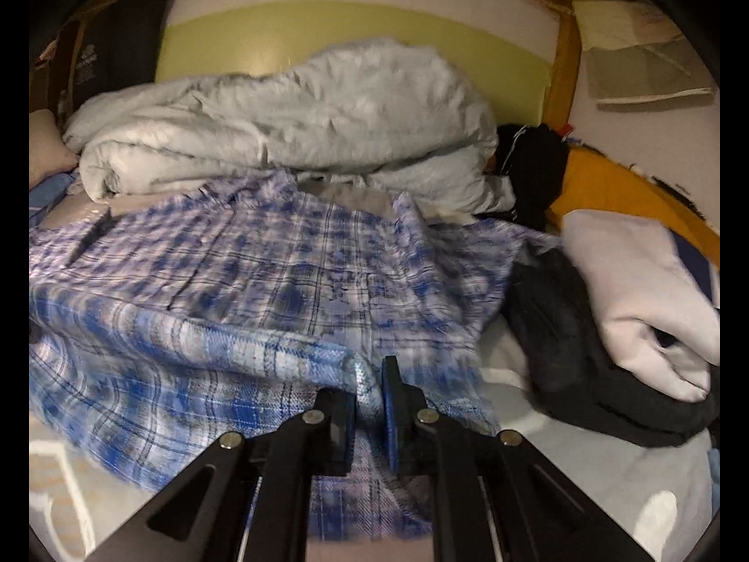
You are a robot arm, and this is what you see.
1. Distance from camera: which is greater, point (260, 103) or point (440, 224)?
point (260, 103)
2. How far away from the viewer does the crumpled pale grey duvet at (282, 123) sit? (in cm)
47.9 cm
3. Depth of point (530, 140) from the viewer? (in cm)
63.0 cm
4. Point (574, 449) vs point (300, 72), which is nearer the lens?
point (574, 449)
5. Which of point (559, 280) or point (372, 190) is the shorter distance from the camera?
point (559, 280)
